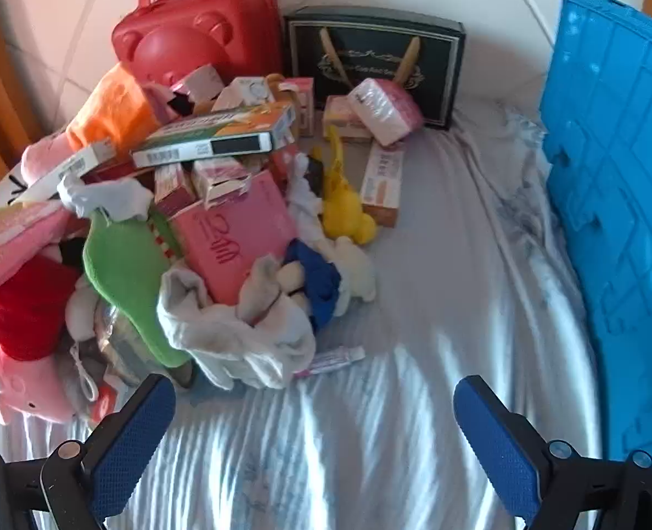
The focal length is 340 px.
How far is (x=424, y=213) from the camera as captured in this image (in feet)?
1.41

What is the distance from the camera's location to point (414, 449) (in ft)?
0.85

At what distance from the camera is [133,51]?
47.0 centimetres

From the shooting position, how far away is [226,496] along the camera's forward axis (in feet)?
0.77

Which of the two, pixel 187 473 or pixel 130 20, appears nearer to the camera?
pixel 187 473

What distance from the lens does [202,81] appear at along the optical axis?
455 mm

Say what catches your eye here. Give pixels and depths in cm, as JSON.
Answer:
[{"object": "cloth-covered table", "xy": [322, 480], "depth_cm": 24.5}, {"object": "pink box", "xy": [234, 233], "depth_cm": 26.8}, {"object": "yellow toy", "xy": [344, 206], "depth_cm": 38.2}]

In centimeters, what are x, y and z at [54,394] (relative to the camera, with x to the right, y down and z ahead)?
(-27.1, 12.6, 24.0)

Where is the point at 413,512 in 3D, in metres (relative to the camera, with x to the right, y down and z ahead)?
(0.076, 0.205, 0.223)

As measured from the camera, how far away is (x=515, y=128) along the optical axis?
1.915ft

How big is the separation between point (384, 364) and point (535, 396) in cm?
16.3

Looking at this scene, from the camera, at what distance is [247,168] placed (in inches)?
11.39

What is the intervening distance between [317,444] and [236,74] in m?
0.56

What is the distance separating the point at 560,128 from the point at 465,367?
339 millimetres

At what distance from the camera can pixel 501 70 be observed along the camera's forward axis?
1.984 ft

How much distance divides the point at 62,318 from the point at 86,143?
7.84 inches

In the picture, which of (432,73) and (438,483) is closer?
(438,483)

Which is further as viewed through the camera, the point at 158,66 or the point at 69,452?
the point at 158,66
